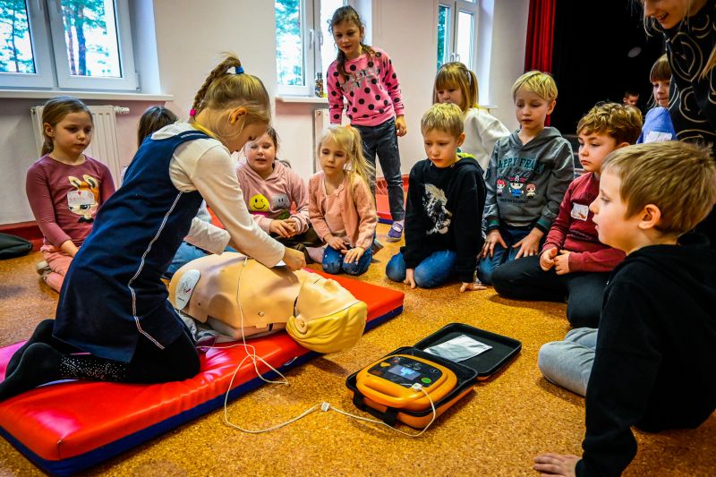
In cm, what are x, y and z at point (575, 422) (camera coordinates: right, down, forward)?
(59, 50, 132)

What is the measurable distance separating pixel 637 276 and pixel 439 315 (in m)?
1.10

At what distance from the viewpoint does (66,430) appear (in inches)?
42.6

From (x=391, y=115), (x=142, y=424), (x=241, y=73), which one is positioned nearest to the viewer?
(x=142, y=424)

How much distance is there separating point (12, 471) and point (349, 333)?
35.6 inches

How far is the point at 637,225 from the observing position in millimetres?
1071

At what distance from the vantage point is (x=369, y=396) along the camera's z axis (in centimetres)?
132

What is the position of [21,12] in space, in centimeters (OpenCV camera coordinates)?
(-214, -144, 308)

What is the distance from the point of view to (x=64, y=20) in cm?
324

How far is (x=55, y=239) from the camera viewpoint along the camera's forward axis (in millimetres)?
2391

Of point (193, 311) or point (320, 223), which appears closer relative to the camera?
point (193, 311)

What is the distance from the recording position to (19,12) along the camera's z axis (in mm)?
3074

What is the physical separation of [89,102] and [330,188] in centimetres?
186

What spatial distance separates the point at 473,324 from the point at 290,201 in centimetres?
142

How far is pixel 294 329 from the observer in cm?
156

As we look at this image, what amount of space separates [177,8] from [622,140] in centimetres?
311

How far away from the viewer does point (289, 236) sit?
2.70 meters

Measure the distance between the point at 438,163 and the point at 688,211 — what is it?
56.1 inches

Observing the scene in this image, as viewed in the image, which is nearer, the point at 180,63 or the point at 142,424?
the point at 142,424

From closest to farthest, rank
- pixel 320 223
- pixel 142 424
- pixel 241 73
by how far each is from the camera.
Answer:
pixel 142 424 < pixel 241 73 < pixel 320 223

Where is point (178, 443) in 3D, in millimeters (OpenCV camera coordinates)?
(-457, 522, 1229)

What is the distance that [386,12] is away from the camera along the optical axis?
16.4 ft

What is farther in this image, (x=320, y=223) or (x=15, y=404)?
(x=320, y=223)
